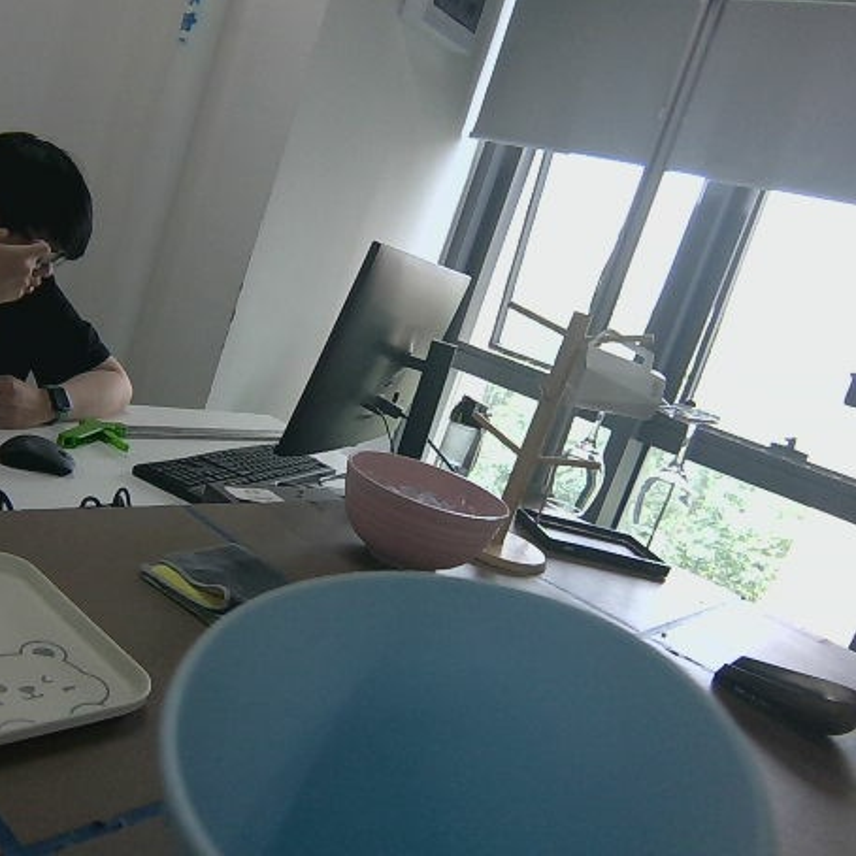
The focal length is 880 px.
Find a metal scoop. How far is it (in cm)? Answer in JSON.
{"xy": [817, 704], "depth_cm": 88.0}
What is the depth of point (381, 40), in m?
2.521
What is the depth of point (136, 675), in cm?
60.6
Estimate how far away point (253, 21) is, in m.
2.484
